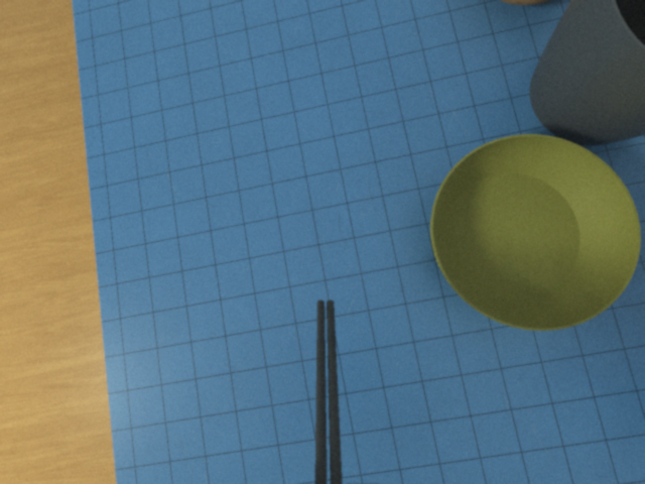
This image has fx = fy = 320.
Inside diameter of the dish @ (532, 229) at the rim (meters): 0.101
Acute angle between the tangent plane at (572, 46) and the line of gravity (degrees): 6
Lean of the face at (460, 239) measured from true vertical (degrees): 90
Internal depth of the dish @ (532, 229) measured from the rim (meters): 0.023
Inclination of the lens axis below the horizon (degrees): 82
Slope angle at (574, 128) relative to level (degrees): 78
